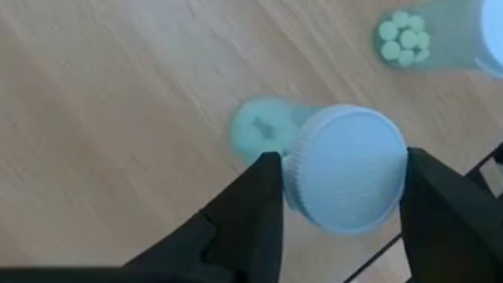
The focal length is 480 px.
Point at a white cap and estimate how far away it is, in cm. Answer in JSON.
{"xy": [347, 159], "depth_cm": 9.8}
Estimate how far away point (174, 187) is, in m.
0.152
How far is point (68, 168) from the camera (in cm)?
14.3
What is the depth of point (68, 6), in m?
0.142
